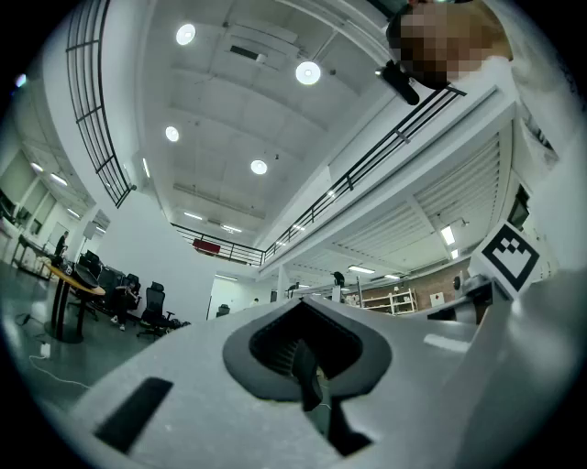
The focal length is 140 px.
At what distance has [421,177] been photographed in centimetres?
125.6

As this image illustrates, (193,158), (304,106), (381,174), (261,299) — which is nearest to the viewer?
(381,174)

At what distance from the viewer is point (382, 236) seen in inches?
108.45

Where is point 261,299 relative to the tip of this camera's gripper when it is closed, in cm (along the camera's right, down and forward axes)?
(-159.7, 300.6, 569.4)

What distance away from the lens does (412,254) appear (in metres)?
3.460

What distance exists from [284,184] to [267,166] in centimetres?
102.9

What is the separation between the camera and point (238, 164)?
15.075ft

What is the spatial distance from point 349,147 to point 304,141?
161.3cm

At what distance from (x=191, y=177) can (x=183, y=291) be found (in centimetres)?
469.7

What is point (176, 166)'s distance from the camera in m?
4.326

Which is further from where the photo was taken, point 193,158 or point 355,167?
point 193,158

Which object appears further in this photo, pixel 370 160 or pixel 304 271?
pixel 304 271

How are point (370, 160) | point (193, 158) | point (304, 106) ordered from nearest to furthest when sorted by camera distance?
1. point (370, 160)
2. point (304, 106)
3. point (193, 158)

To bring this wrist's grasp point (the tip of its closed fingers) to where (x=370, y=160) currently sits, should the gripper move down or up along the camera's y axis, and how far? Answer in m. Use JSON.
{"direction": "up", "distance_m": 1.429}

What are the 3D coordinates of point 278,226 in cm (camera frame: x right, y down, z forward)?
(-89.1, -28.6, 657.1)

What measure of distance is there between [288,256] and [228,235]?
619.3 cm

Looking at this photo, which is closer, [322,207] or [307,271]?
[322,207]

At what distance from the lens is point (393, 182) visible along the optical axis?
1.568 meters

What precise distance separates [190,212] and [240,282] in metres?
4.998

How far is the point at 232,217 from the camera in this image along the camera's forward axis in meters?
7.027

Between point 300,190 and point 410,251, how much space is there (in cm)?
388.2

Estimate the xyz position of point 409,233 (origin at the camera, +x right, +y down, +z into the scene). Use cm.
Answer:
(244.9, 1.1, 253.3)

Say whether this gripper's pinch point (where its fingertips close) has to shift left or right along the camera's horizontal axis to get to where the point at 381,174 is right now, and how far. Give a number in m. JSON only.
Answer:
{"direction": "right", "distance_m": 1.157}

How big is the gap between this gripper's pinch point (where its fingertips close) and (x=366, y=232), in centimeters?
290.7

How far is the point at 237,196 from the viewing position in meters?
5.883

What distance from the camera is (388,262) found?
4.079 metres

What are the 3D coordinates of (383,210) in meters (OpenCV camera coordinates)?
(1.261, -0.327, 1.809)
